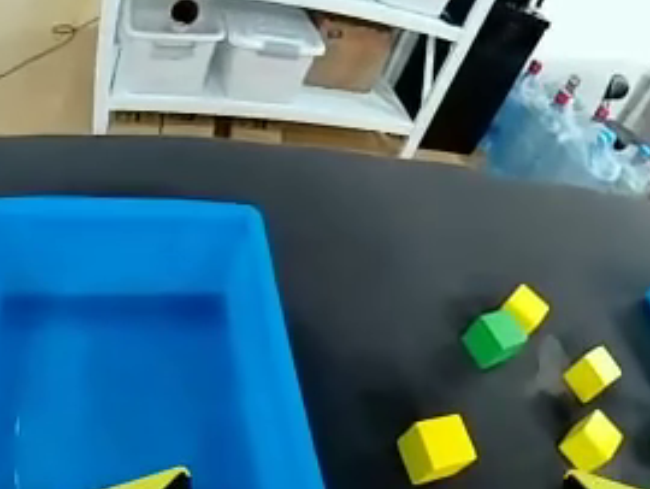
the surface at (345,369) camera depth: 31.0 cm
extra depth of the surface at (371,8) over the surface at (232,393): 110.5 cm
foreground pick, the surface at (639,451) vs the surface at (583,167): the surface at (639,451)
